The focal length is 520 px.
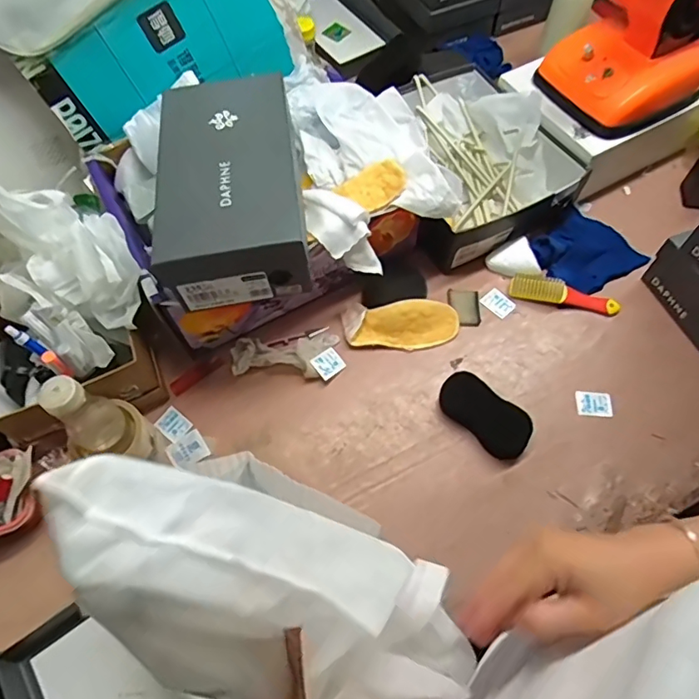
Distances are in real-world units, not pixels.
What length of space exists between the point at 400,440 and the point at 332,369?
0.445ft

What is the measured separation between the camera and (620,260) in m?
0.808

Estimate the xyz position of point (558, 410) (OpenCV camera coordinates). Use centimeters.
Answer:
(28.3, 8.3, 70.7)

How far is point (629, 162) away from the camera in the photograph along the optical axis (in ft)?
2.902

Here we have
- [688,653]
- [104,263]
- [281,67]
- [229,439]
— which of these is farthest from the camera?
[281,67]

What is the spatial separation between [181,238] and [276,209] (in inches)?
4.17

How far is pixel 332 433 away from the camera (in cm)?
70.7

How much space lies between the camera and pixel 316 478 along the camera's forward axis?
68.5cm

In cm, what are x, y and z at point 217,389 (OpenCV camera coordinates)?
(-18.5, 5.5, 73.4)

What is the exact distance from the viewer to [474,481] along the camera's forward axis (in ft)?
2.215

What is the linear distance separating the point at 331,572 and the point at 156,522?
0.108m

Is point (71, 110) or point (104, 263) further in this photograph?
point (71, 110)

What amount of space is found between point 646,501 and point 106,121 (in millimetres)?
875

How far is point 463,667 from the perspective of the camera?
391 mm

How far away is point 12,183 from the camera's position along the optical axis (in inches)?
31.79

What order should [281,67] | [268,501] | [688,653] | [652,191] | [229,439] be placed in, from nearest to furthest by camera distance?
[688,653], [268,501], [229,439], [281,67], [652,191]

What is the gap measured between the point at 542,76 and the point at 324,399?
0.618 meters

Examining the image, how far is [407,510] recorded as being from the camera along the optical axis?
2.201ft

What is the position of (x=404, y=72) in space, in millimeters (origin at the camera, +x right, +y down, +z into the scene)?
(92, -468, 885)

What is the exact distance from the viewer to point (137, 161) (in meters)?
0.755

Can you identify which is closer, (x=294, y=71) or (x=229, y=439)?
(x=229, y=439)

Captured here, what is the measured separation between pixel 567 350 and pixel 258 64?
620mm
